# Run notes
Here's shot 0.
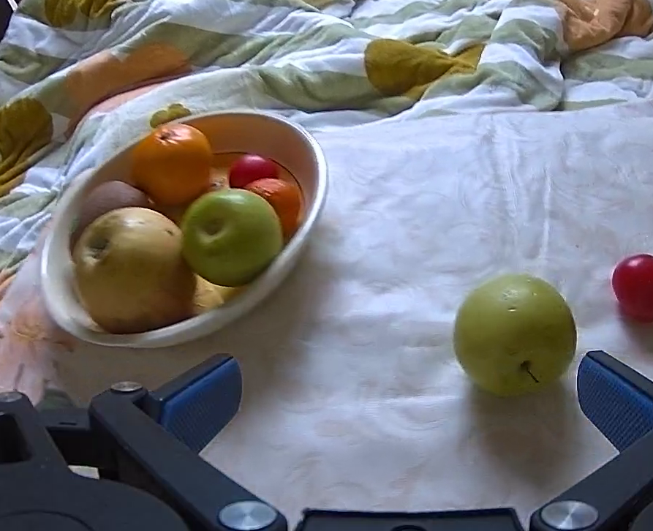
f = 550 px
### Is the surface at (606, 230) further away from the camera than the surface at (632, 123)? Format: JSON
{"estimate": false}

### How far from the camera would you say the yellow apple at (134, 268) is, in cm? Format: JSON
{"estimate_cm": 25.9}

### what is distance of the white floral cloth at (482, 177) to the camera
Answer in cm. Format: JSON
{"estimate_cm": 32.2}

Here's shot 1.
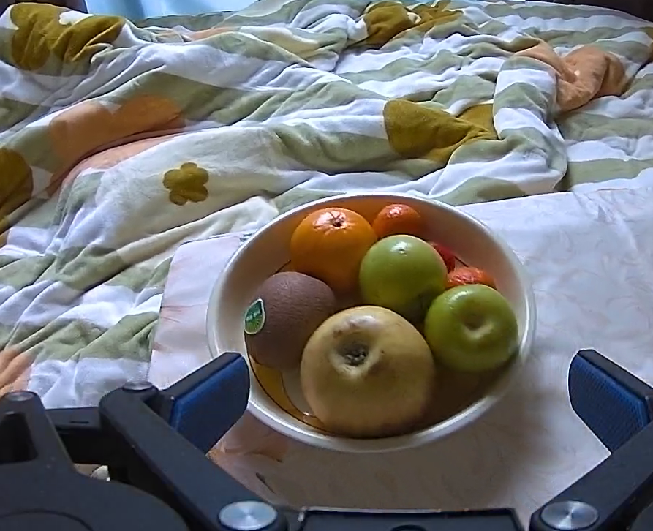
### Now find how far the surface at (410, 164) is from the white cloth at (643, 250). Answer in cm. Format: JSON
{"estimate_cm": 42.6}

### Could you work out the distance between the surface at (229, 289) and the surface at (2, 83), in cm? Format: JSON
{"estimate_cm": 84.5}

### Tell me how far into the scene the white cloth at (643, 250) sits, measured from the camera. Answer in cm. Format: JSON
{"estimate_cm": 36.0}

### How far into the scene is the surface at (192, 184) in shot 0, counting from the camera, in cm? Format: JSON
{"estimate_cm": 34.7}

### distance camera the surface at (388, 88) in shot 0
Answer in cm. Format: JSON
{"estimate_cm": 71.1}

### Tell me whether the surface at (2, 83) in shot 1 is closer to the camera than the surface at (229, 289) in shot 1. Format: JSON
{"estimate": false}

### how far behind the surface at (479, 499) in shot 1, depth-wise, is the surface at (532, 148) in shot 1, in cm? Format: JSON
{"estimate_cm": 38.5}

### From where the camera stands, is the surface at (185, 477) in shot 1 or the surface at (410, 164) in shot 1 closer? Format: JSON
{"estimate": "surface at (185, 477) in shot 1"}

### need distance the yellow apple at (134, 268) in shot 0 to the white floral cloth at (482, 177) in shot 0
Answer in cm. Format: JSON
{"estimate_cm": 20.8}

